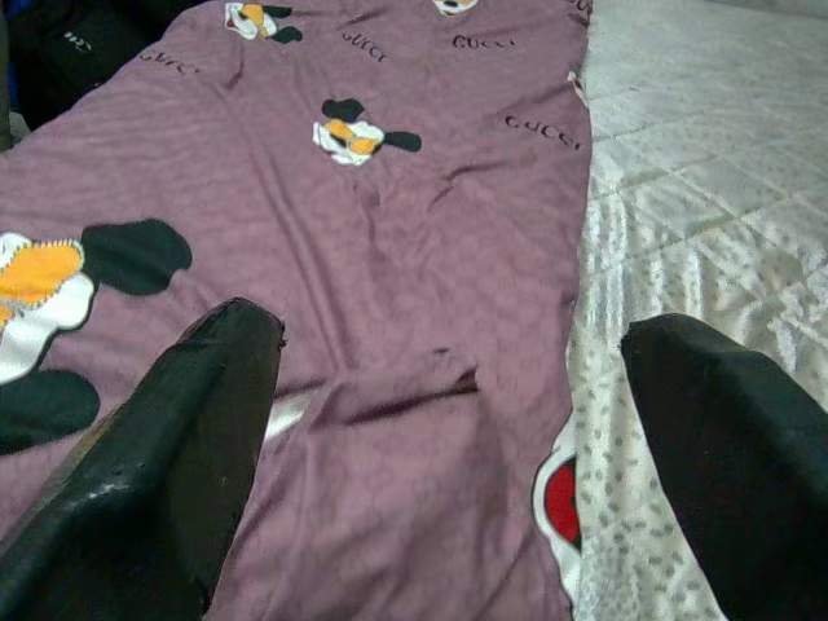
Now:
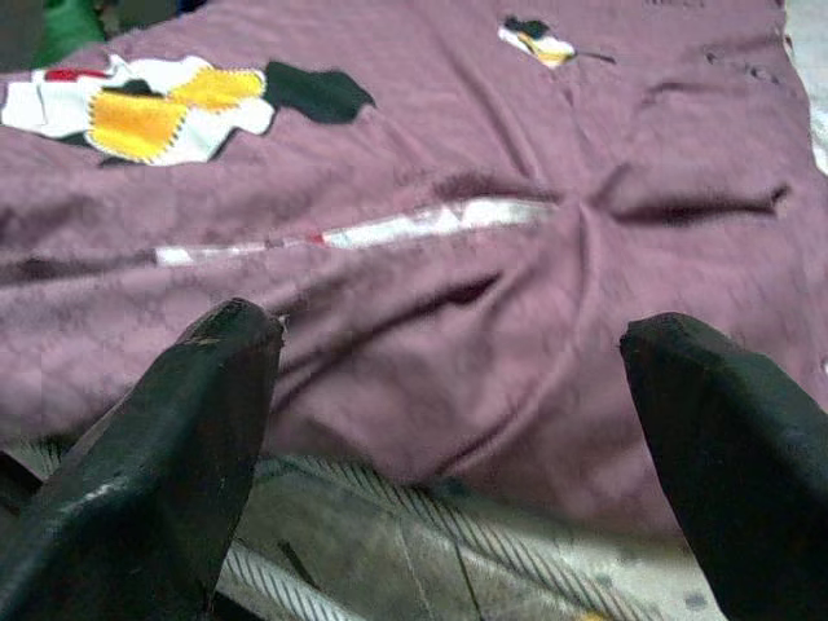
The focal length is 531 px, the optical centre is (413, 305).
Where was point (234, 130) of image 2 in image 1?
[53, 334]
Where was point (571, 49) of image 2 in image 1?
[381, 135]
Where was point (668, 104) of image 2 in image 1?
[460, 188]
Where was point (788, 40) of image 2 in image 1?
[579, 84]
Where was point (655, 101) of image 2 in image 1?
[450, 188]
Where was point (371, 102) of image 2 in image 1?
[186, 254]
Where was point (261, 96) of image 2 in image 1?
[80, 270]
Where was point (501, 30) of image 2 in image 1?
[315, 124]
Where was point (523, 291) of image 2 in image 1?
[257, 527]
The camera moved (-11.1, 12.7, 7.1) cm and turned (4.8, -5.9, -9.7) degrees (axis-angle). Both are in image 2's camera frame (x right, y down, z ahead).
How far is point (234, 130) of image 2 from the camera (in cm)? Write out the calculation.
Match in image 1: (53, 334)
Lens distortion: small
Without the rotation = (53, 334) rotated by (-4.8, 5.9, 9.7) degrees = (123, 322)
Parallax in y = 322 - 130 = 192 px
Pixels from centre = 322 - 305 = 17 px
Depth = (focal length * move down - pixels from centre * move ahead) / parallax = (531 * 12.7 - 17 * 7.1) / 192 = (6743.7 - 120.7) / 192 = 6623 / 192 = 34.5 cm
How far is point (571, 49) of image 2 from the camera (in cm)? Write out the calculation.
Match in image 1: (381, 135)
Lens distortion: small
Without the rotation = (381, 135) rotated by (-4.8, 5.9, 9.7) degrees = (460, 184)
Parallax in y = 184 - 49 = 135 px
Pixels from centre = 184 - 305 = -121 px
Depth = (focal length * move down - pixels from centre * move ahead) / parallax = (531 * 12.7 - (-121) * 7.1) / 135 = (6743.7 - (-859.1)) / 135 = 7602.8 / 135 = 56.3 cm
